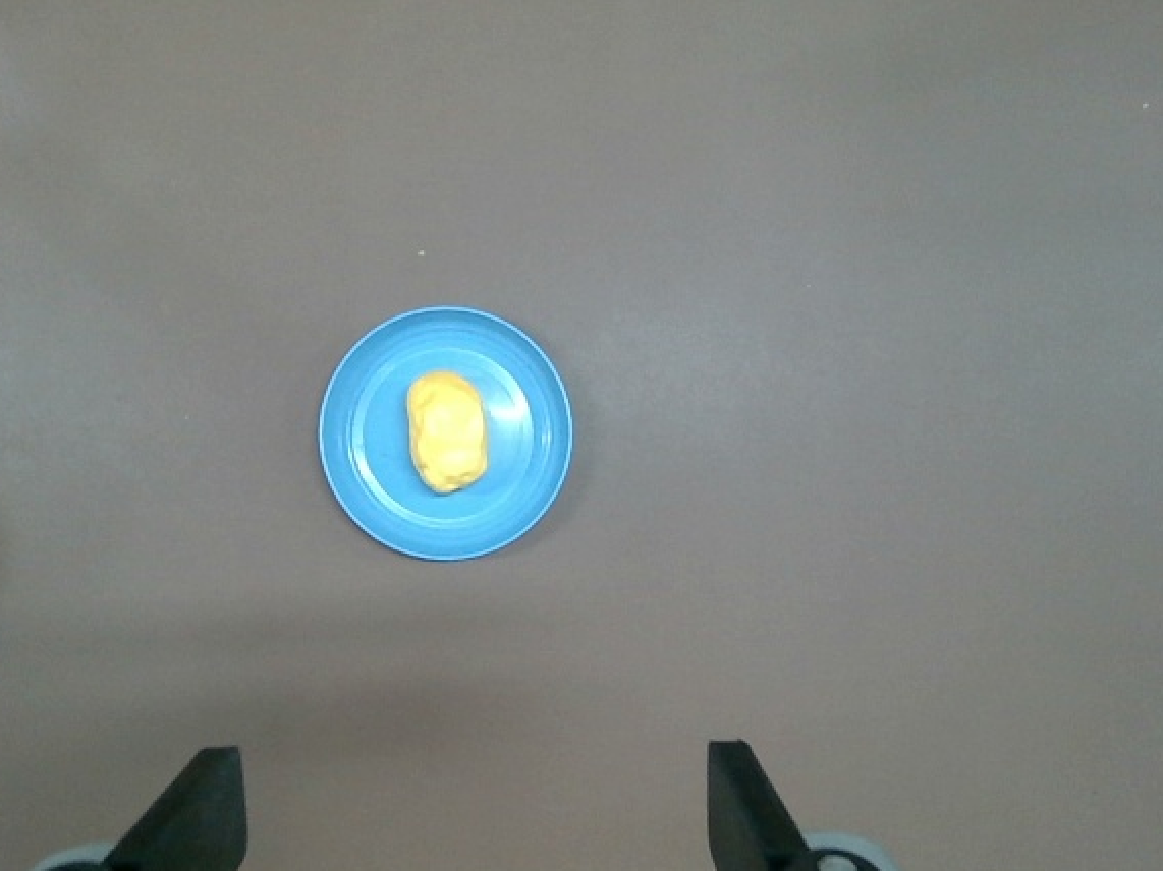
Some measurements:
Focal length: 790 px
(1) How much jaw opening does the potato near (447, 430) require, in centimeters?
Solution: 5.8
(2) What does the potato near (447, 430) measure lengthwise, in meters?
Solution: 0.093
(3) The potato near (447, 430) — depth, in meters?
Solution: 0.590
